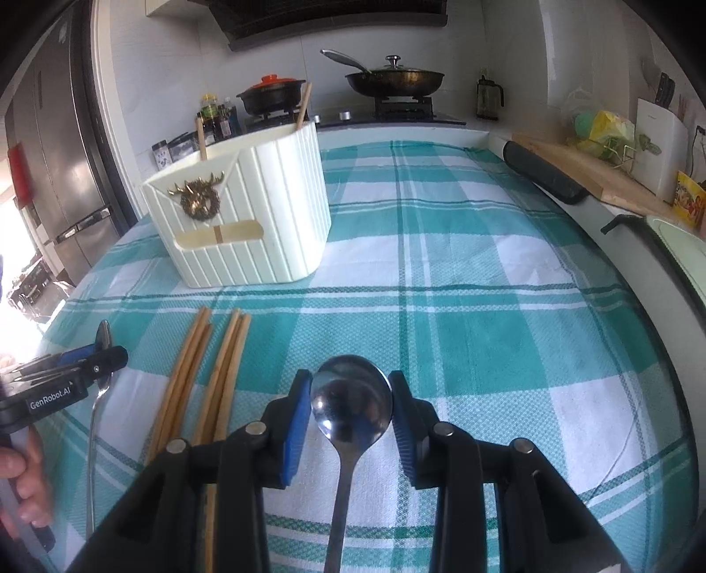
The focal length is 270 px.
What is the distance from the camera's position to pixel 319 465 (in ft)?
0.42

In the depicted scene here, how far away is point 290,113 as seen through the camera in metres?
0.74

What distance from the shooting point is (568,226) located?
0.861 feet

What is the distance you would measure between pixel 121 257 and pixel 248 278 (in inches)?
14.29

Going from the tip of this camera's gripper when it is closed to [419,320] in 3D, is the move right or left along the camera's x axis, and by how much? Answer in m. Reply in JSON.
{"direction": "right", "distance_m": 0.050}

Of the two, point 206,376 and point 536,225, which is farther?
point 536,225

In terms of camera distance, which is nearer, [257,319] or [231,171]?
[231,171]

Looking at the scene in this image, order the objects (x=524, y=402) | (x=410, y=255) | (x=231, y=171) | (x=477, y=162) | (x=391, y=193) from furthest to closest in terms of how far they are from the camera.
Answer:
(x=477, y=162), (x=391, y=193), (x=410, y=255), (x=231, y=171), (x=524, y=402)

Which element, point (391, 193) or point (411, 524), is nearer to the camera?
point (411, 524)

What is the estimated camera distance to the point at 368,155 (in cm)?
52.5

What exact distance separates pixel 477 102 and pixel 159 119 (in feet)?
4.07

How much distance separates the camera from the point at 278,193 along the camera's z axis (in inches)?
7.16

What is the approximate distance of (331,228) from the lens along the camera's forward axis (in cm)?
30.1

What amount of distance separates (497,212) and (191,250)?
1.152ft

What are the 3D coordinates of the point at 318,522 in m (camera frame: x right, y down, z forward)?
(-0.015, 0.109, 0.104)

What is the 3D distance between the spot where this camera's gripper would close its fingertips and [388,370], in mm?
44

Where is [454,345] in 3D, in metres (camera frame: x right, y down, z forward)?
(0.071, 0.027, 0.172)

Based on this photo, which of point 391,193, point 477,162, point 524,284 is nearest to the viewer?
point 524,284

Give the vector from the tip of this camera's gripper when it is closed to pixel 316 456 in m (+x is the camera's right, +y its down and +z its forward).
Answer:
(-0.019, 0.046, 0.002)

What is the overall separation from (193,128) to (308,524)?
1295 millimetres

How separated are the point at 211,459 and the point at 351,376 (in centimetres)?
6.1

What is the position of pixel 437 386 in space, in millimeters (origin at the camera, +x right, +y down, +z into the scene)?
(53, 49, 153)

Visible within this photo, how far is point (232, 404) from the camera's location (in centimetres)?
15.8

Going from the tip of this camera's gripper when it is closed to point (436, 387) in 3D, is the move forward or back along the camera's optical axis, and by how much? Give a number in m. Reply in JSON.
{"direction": "forward", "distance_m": 0.023}

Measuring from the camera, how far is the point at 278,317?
21.0 centimetres

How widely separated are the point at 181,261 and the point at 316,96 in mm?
1088

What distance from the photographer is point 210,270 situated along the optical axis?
235 millimetres
